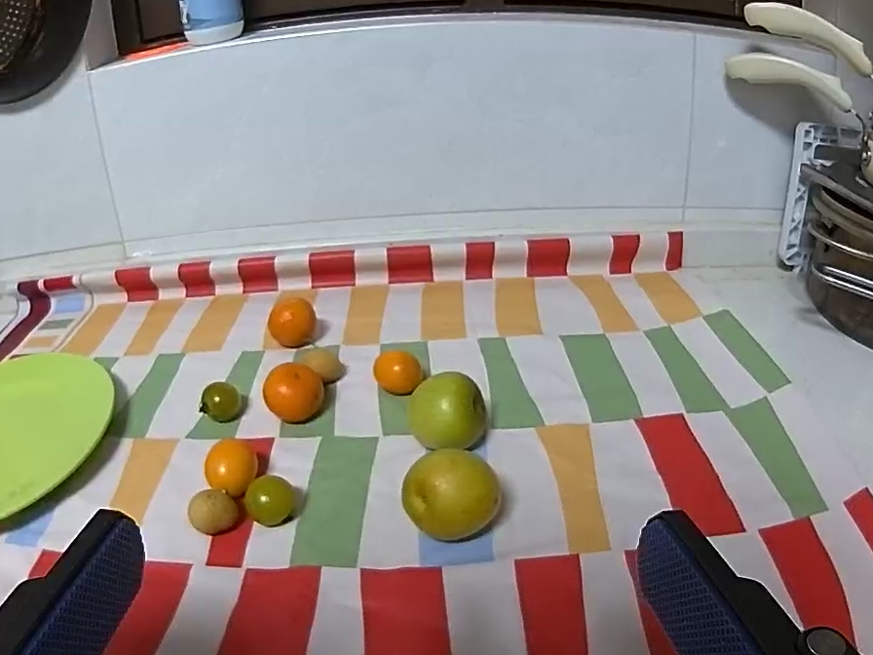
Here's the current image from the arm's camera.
the green apple at column 449, row 488 real width (metres): 0.05
the green apple at column 449, row 488 observed depth (metres): 0.29
